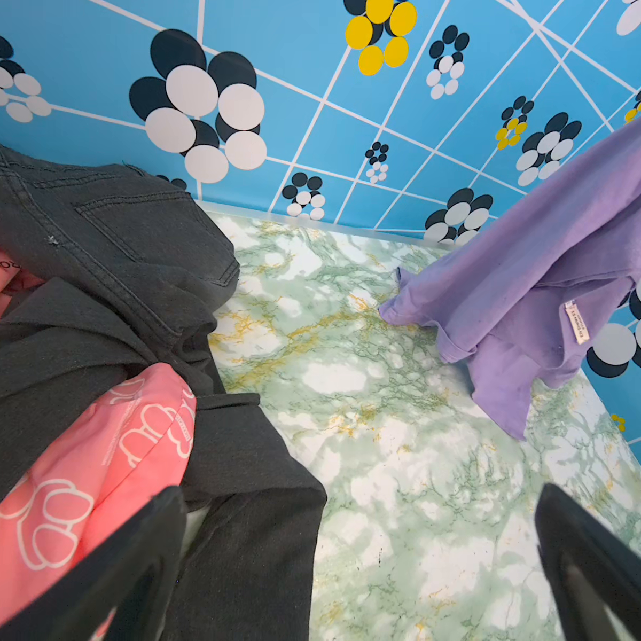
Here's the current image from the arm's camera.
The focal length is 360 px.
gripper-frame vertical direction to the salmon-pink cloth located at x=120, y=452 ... down
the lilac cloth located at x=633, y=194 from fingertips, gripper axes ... right: 25 centimetres, up: 2 centimetres, forward: 26 centimetres
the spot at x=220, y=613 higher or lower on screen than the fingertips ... lower
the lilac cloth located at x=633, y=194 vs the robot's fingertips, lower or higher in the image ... higher
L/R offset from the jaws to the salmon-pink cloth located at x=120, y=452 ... left: 14 centimetres
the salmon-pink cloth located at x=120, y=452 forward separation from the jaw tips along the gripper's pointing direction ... 10 centimetres
